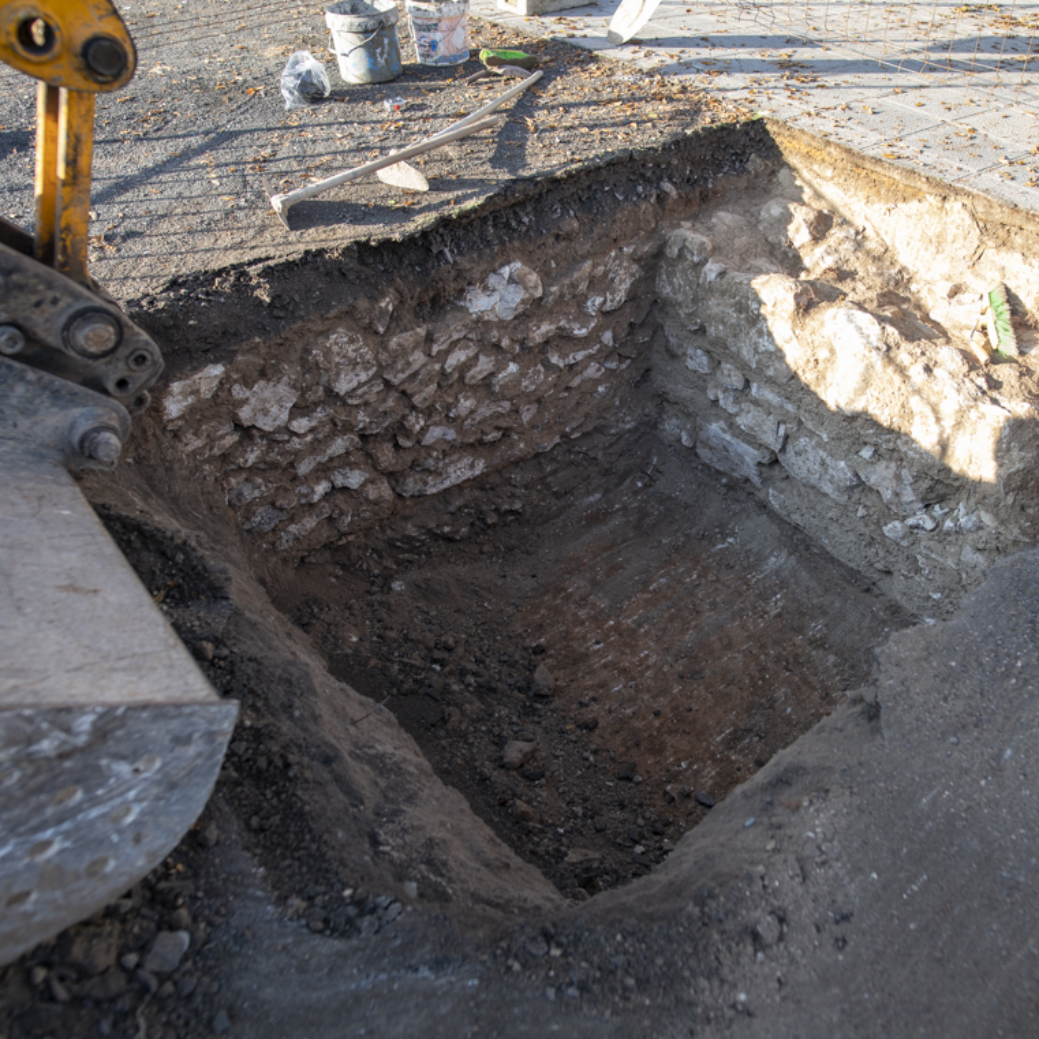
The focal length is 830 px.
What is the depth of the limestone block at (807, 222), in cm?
549.2
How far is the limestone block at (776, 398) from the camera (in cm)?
538.3
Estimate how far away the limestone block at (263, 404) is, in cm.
443.8
